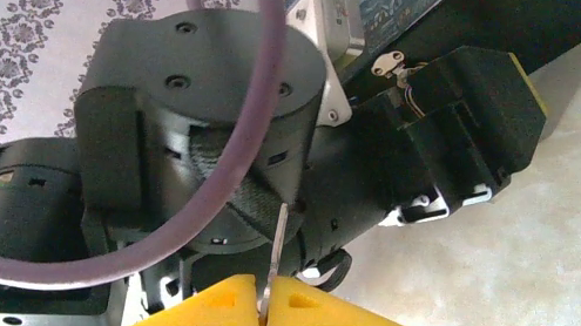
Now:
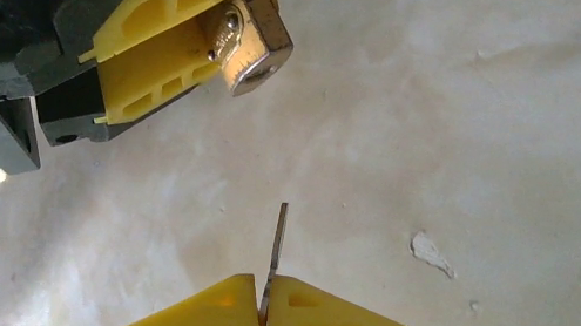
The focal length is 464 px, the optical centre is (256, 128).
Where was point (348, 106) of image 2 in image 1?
[552, 296]
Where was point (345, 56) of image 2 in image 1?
[547, 264]
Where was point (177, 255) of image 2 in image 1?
out of view
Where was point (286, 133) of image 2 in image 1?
[509, 305]
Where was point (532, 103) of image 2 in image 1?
out of view
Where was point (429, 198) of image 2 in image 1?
out of view
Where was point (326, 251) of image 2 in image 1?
out of view
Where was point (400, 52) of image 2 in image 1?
out of view
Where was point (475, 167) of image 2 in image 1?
out of view
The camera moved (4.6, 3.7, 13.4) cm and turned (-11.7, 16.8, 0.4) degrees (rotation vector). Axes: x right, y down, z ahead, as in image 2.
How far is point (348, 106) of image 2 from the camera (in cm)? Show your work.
Same point in image 1: (552, 296)
Lens distortion: small
With the camera's turn undone = (552, 296) rotated by (11.7, -16.8, -0.4) degrees = (379, 180)
Shift in y = 180 - 106 = 74 px
Pixels from centre = 180 - 128 = 52 px
Depth = (focal length × move down - pixels from centre × move ahead) / shift = (464 × 3.7 - 52 × 13.4) / 74 = (1716.8 - 696.8) / 74 = 1020 / 74 = 13.8 cm
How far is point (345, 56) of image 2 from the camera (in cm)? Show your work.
Same point in image 1: (547, 264)
Lens distortion: small
With the camera's turn undone = (547, 264) rotated by (11.7, -16.8, -0.4) degrees = (377, 154)
Shift in y = 154 - 56 = 98 px
Pixels from centre = 154 - 128 = 26 px
Depth = (focal length × move down - pixels from centre × move ahead) / shift = (464 × 3.7 - 26 × 13.4) / 98 = (1716.8 - 348.4) / 98 = 1368.4 / 98 = 14.0 cm
